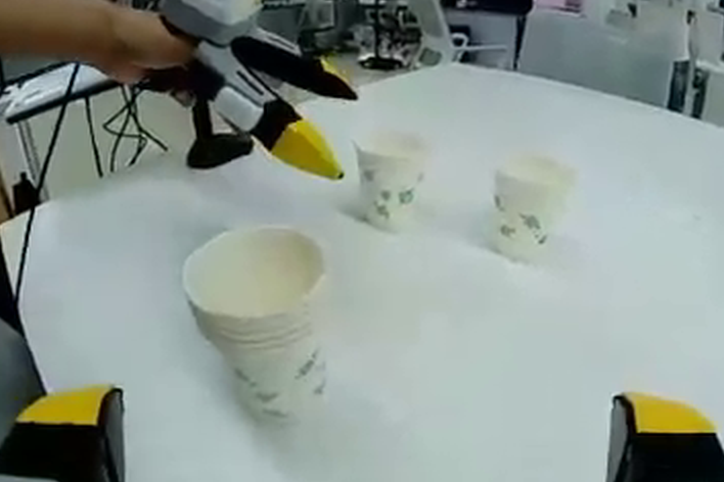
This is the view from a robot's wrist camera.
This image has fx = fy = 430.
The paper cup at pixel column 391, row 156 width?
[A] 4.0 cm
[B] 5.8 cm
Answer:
B
